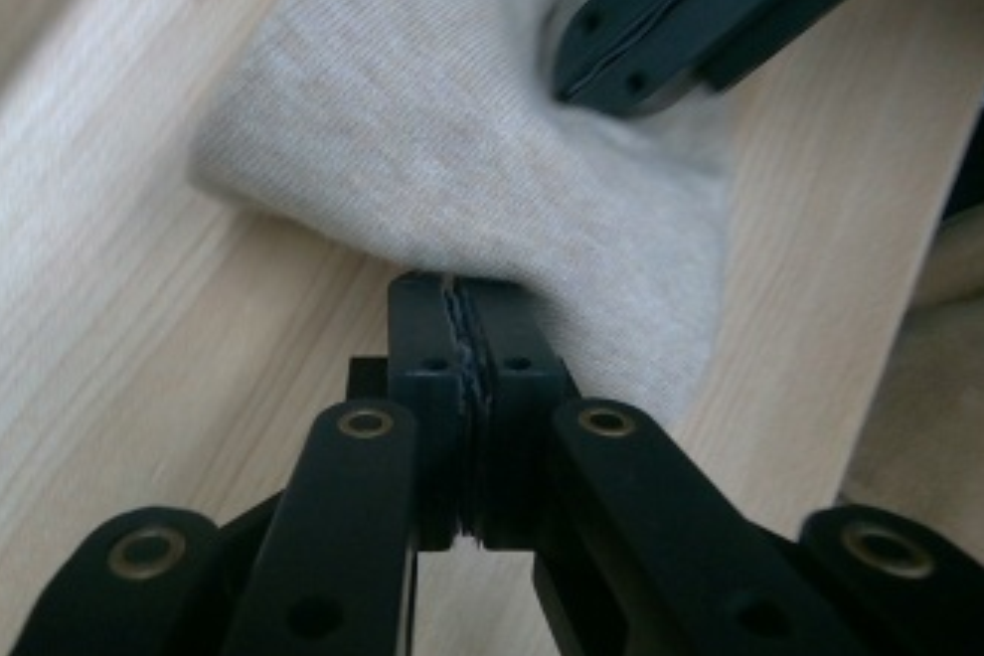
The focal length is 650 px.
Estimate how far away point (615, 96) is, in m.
0.102
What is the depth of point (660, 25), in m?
0.096
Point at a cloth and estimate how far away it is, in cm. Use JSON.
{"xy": [386, 129], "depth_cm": 8.5}
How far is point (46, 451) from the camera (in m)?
0.104
